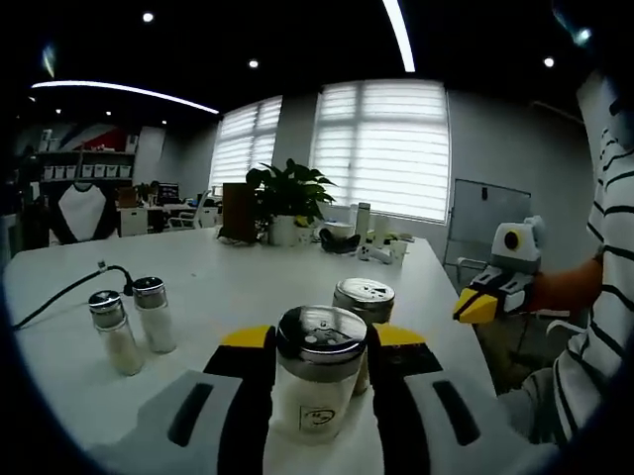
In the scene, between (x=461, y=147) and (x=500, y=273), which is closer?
(x=500, y=273)

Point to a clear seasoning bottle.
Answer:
(317, 397)

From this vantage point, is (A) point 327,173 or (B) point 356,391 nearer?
(B) point 356,391

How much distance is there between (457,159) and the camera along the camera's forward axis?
1801 millimetres

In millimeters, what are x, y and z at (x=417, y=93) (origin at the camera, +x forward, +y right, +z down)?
(1912, 1140, -1721)

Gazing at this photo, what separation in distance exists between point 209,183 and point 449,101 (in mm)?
4270

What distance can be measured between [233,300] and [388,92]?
107.90 inches

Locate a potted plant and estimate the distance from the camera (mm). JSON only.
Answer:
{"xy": [287, 203], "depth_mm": 832}

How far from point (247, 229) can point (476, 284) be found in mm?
815

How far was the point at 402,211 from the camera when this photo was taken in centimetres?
216.9

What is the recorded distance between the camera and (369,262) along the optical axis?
743 millimetres

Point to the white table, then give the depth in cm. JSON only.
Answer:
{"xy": [228, 278], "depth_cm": 44.5}

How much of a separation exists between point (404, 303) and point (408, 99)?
2.521 m

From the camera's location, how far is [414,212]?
210.9 centimetres

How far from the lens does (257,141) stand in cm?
306.5

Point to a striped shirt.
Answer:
(604, 297)

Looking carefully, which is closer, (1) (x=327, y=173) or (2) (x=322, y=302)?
(2) (x=322, y=302)

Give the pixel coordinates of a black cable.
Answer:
[69,286]

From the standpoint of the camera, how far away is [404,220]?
210.9 centimetres

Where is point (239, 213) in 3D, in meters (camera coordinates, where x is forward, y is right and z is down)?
(0.836, -0.360, -0.094)

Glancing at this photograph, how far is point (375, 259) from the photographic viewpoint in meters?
0.792

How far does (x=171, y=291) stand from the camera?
320 mm
